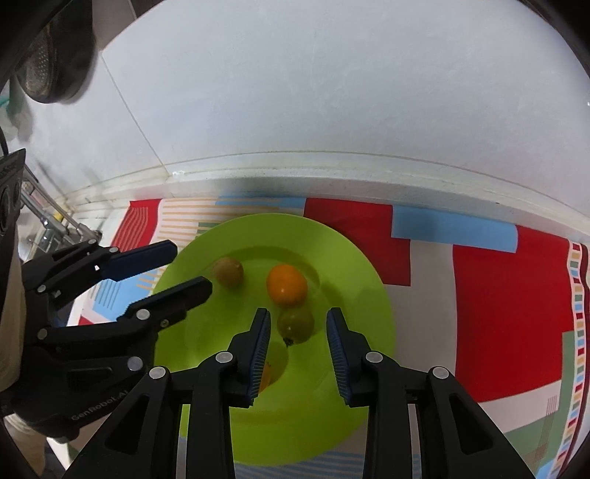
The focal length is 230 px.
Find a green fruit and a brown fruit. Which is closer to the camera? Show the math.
Green fruit: pixel (295, 323), depth ≈ 15.2 cm
Brown fruit: pixel (228, 270), depth ≈ 18.2 cm
Depths: 15.2 < 18.2
Closer to the camera: green fruit
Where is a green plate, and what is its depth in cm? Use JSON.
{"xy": [299, 416], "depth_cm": 13.1}
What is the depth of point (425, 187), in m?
0.178
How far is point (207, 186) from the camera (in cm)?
24.1
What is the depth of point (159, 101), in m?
0.155
